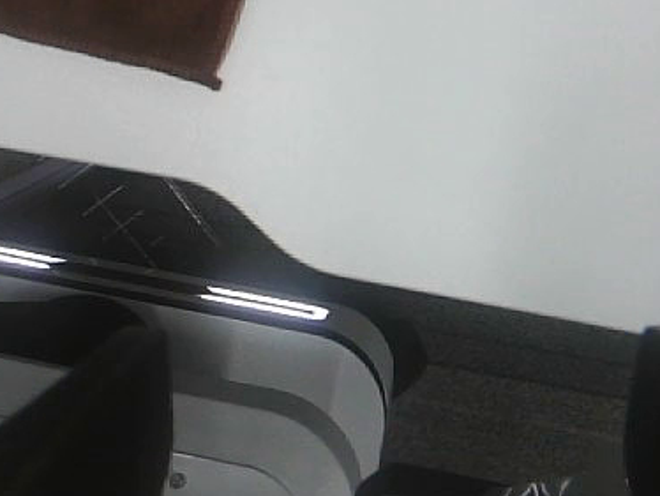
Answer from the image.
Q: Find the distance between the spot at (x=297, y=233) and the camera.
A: The spot at (x=297, y=233) sits about 32.5cm away.
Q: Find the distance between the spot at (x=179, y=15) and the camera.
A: The spot at (x=179, y=15) sits about 32.4cm away.
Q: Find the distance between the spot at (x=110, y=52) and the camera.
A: The spot at (x=110, y=52) sits about 33.1cm away.
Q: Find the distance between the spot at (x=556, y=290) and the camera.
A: The spot at (x=556, y=290) sits about 30.9cm away.
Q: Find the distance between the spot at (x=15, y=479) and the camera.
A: The spot at (x=15, y=479) sits about 8.4cm away.
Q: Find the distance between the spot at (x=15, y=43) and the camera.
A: The spot at (x=15, y=43) sits about 34.0cm away.
